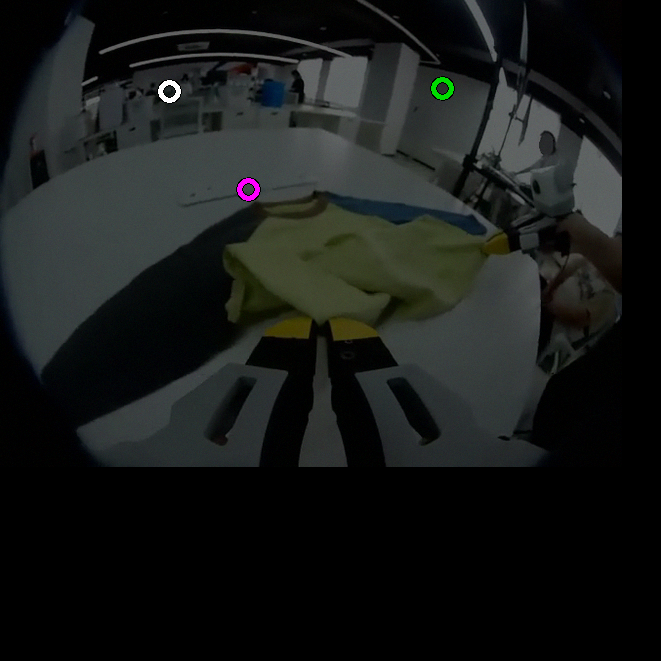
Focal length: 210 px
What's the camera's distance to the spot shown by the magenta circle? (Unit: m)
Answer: Roughly 0.38 m
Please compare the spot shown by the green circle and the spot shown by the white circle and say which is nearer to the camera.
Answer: The spot shown by the green circle
